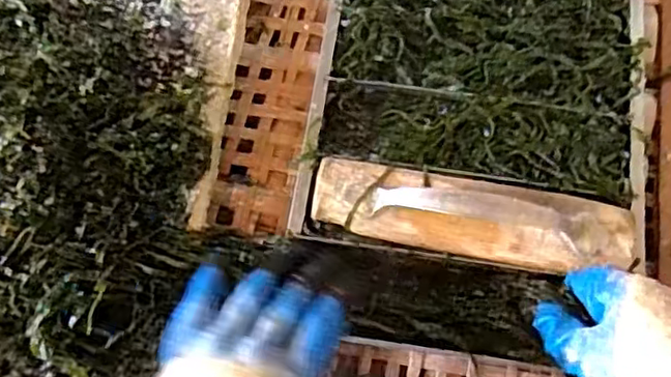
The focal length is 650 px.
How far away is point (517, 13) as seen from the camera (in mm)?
534

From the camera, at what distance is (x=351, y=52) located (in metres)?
0.501

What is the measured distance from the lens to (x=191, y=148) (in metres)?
0.473

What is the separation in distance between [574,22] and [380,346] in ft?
0.992

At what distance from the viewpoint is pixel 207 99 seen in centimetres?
49.4

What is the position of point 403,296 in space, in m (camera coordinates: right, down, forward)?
(0.046, 0.074, 0.448)

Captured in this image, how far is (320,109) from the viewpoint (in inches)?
19.08

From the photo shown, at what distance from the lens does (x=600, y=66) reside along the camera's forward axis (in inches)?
19.79

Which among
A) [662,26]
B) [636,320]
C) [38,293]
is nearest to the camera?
[636,320]

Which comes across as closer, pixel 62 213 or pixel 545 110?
pixel 62 213

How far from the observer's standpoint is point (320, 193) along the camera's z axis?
0.455 m

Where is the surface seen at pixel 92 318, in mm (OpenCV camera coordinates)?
(-154, 82, 414)

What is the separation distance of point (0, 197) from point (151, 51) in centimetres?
16.0

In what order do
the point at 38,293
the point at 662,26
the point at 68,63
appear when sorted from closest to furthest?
the point at 38,293 < the point at 68,63 < the point at 662,26

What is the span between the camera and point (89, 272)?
41.5 centimetres

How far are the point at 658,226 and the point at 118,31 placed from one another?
434 mm

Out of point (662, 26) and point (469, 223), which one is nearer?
point (469, 223)

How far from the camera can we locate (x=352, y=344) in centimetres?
45.0

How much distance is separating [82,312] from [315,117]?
0.676 feet

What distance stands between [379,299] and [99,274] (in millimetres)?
184

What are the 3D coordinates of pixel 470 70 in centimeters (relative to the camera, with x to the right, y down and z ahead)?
(10.4, -9.1, 50.4)

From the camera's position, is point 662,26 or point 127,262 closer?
point 127,262

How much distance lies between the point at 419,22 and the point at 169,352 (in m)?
0.306
